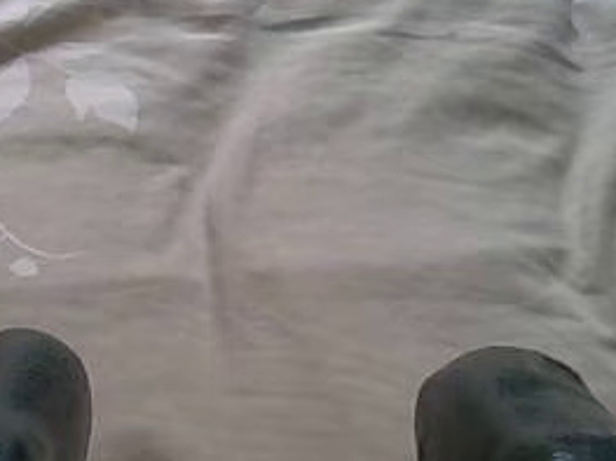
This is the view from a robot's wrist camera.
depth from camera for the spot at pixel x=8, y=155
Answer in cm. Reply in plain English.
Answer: 37.8 cm or so.
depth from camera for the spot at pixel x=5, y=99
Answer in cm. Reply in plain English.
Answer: 39.4 cm or so.
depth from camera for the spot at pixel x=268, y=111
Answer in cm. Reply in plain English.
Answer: 39.9 cm or so.
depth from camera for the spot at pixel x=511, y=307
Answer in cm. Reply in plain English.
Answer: 35.0 cm or so.
